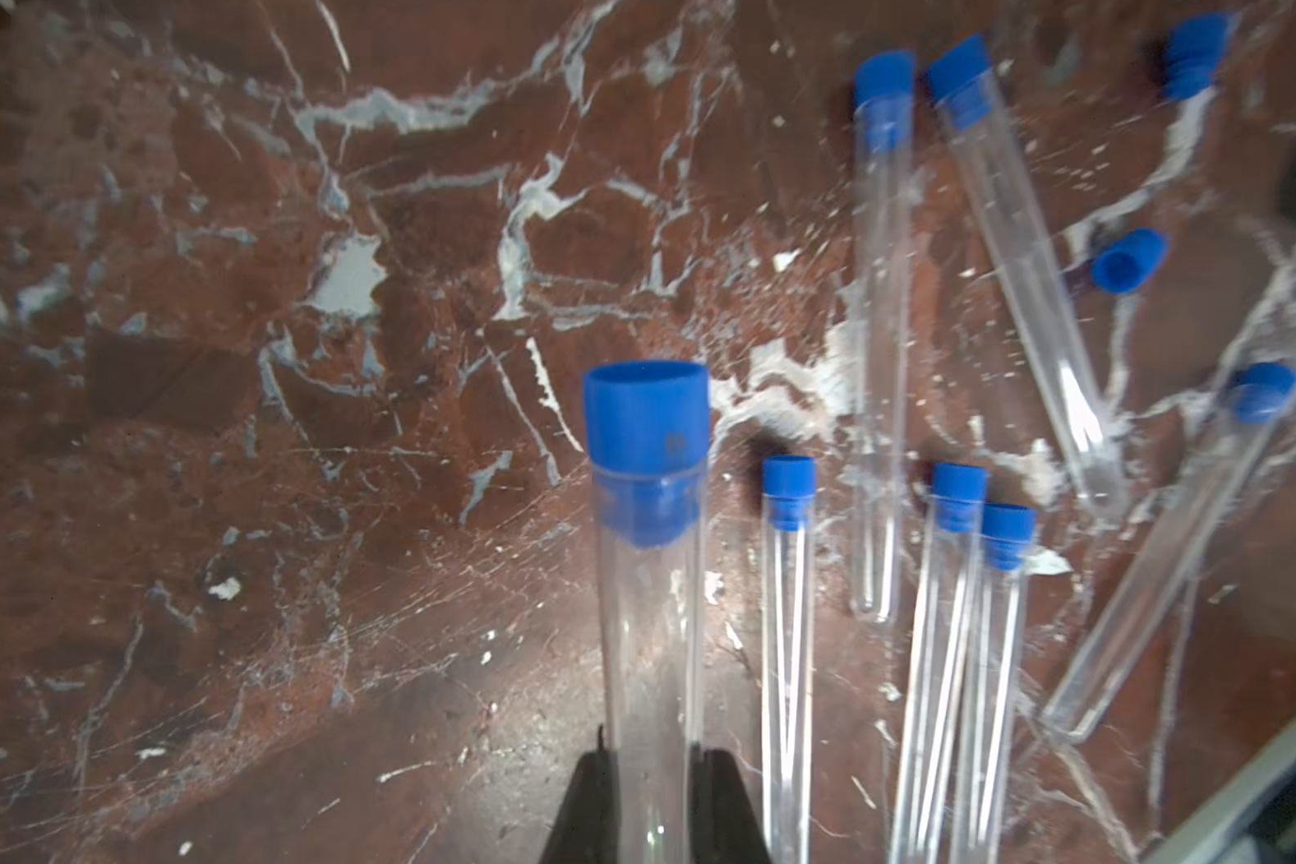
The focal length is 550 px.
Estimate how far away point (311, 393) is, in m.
0.14
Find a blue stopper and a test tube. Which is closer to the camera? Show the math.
Blue stopper: at (1125, 266), depth ≈ 19.0 cm
Test tube: at (1229, 447), depth ≈ 22.1 cm
Compare the depths: 19.0 < 22.1
Closer to the camera: blue stopper
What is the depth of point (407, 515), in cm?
14.6
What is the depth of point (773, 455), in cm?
17.3
